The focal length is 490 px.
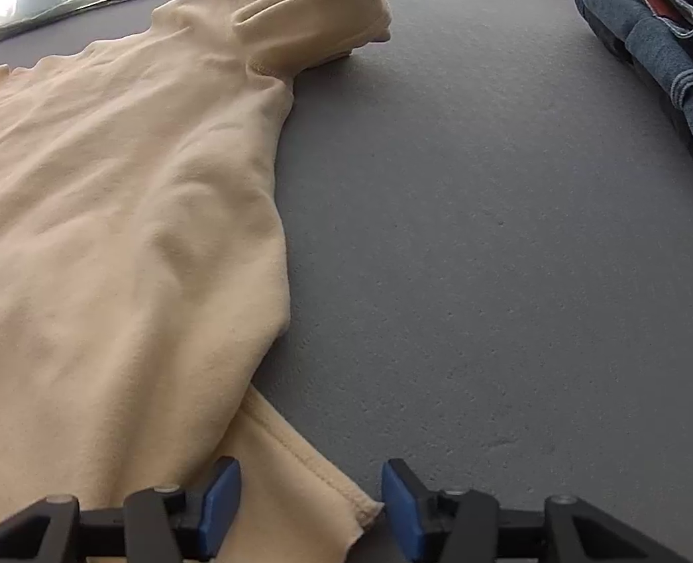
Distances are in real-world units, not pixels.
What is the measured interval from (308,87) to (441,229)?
0.470 ft

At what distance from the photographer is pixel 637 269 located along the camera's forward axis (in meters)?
0.22

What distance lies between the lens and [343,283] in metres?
0.20

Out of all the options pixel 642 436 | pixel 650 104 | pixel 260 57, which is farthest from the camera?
pixel 650 104

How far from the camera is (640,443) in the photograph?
6.28 inches

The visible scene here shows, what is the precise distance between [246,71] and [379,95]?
84 mm

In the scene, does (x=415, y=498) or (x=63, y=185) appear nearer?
(x=415, y=498)

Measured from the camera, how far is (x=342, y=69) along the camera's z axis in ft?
1.04

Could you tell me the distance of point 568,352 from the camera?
0.18 meters

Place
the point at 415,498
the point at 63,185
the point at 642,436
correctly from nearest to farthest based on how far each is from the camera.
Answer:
the point at 415,498 < the point at 642,436 < the point at 63,185

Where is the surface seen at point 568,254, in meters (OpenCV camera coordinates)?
(0.106, -0.016, 0.219)

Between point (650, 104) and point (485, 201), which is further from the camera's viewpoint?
point (650, 104)

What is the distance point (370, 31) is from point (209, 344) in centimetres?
23.0

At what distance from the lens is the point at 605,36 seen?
0.38 m

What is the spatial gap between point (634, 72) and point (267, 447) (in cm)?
45.0

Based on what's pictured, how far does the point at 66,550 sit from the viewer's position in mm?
62

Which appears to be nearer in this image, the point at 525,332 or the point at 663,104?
the point at 525,332

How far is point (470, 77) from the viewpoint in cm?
32.3

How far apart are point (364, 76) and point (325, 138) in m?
0.08

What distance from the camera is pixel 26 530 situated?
0.07 metres

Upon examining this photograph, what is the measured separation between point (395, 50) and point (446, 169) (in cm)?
15.1

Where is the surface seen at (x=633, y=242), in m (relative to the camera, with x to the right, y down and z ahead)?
(0.152, -0.025, 0.230)

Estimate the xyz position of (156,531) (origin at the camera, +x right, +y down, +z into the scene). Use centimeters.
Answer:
(-3.2, 4.2, 7.1)
